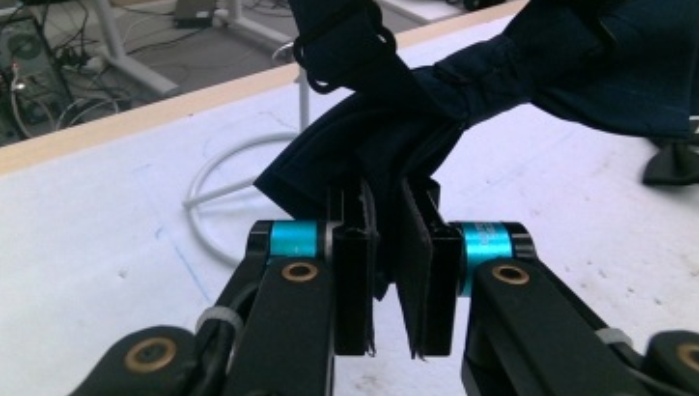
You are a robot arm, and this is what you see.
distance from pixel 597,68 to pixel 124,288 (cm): 24
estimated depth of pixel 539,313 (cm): 6
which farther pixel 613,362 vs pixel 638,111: pixel 638,111
